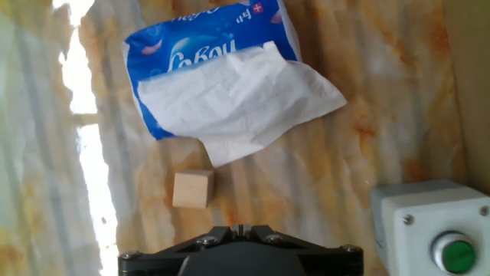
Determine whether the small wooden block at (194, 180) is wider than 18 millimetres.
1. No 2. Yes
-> 2
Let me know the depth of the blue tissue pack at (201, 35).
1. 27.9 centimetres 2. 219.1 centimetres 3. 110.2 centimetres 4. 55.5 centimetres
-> 1
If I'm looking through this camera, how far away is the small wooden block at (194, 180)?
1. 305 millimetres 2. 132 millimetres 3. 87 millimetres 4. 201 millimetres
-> 1
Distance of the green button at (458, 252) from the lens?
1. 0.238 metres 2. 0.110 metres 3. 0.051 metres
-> 1
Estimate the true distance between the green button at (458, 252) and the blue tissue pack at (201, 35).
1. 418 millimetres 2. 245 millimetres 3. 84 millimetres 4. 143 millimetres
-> 2
